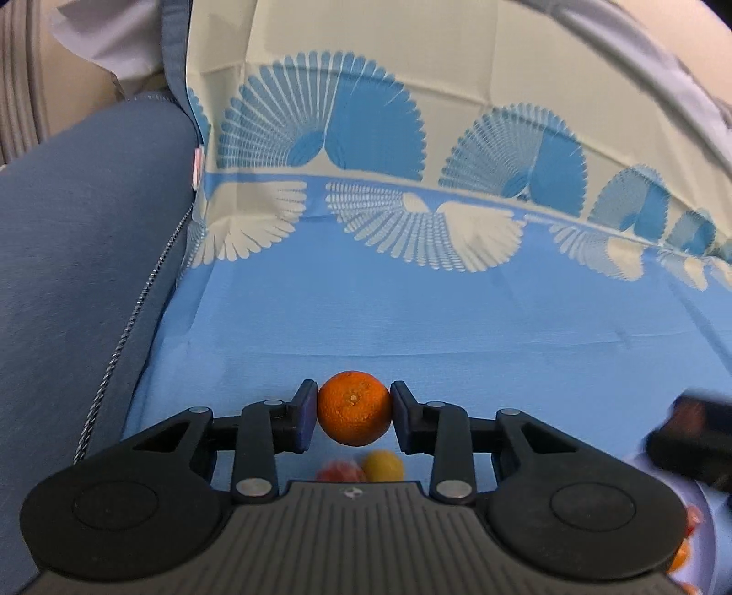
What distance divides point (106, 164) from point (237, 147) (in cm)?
18.7

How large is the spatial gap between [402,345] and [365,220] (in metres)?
0.188

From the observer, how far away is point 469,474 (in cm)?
6.3

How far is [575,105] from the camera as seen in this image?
1.232ft

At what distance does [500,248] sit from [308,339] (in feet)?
0.890

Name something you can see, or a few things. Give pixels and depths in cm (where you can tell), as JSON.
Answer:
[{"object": "red fruit", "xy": [338, 473], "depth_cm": 17.6}, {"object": "yellow fruit", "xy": [383, 464], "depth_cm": 18.8}, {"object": "grey-blue cushion", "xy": [82, 274], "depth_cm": 15.8}, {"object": "blue cloth", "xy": [435, 320], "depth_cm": 30.6}, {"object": "pale plate", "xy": [708, 512]}, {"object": "orange", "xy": [354, 407], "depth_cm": 13.1}]

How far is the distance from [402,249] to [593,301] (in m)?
0.254

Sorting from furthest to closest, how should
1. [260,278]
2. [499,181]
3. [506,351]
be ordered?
[499,181] → [260,278] → [506,351]

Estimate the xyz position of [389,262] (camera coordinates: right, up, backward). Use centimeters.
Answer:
(3.5, 4.6, -36.0)

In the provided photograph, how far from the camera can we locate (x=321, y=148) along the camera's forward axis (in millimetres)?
387

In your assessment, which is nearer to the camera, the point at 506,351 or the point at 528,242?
the point at 506,351

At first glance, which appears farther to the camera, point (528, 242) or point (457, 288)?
point (528, 242)

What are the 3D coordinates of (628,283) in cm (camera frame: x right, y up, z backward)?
(41.4, 3.4, -39.3)

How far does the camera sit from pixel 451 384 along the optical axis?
25.8 centimetres

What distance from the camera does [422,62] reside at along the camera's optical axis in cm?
34.1

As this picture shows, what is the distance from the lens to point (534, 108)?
380mm

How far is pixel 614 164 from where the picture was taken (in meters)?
0.429

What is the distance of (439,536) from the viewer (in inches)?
1.87
